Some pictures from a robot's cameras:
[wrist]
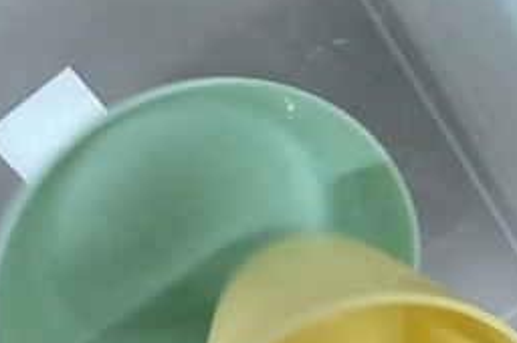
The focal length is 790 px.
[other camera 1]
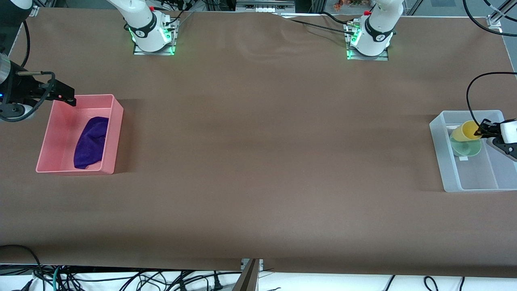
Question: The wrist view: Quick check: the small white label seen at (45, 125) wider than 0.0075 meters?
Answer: yes

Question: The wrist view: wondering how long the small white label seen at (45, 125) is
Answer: 0.035 meters

